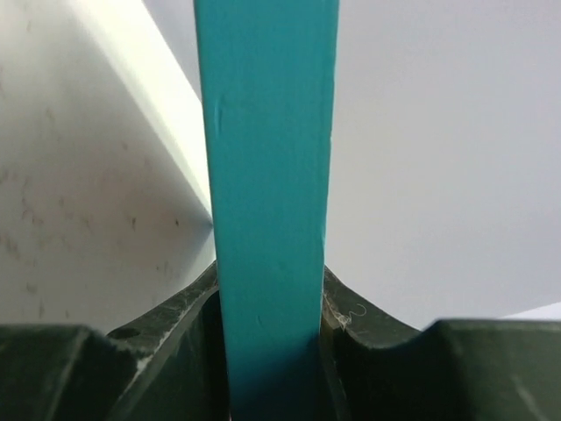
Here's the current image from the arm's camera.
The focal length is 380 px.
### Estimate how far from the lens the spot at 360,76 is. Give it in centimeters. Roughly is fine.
67 centimeters.

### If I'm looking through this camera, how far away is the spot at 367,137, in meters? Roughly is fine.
0.71 meters.

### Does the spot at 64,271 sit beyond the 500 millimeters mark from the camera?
No.

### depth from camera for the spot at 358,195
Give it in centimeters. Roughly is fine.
77 centimeters.

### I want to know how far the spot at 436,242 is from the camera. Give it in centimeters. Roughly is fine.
79 centimeters.

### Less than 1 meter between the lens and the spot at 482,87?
Yes.

